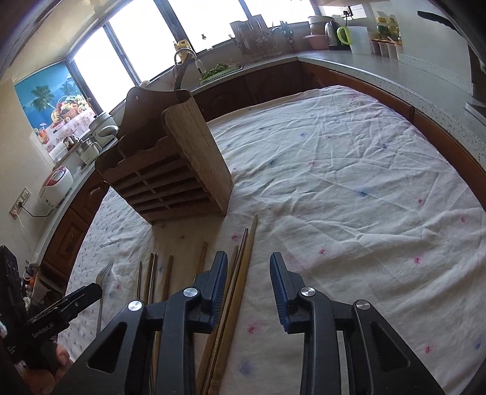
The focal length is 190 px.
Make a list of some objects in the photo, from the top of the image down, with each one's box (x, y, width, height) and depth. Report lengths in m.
- wooden utensil holder: [95, 87, 138, 137]; 0.174 m
- white rice cooker: [89, 112, 28, 36]; 1.236 m
- wooden chopstick: [207, 214, 51, 181]; 0.122 m
- wooden chopstick: [197, 228, 51, 167]; 0.145 m
- wooden chopstick: [196, 241, 12, 35]; 0.187 m
- wooden chopstick: [142, 253, 12, 51]; 0.183 m
- silver fork: [95, 263, 19, 73]; 0.219 m

